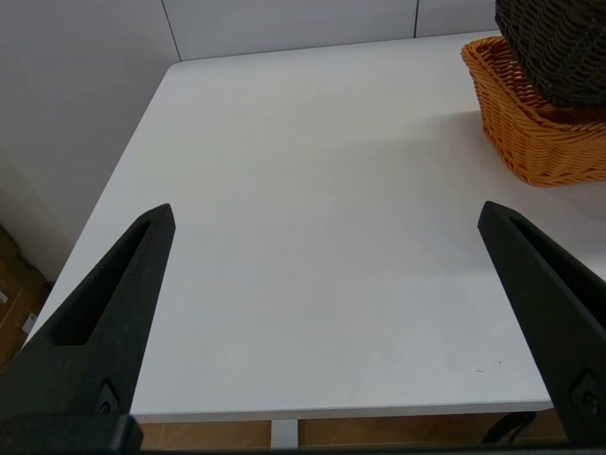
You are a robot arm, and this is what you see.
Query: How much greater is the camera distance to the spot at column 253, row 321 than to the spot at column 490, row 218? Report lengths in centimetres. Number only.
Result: 21.0
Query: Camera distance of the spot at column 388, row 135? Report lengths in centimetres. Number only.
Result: 49.1
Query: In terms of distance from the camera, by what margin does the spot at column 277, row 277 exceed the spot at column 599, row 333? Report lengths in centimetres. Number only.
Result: 28.5
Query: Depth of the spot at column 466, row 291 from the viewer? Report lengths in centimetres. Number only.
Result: 33.2
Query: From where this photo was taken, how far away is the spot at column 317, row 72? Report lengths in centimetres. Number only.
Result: 61.5
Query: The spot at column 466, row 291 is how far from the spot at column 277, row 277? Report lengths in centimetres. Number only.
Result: 15.9
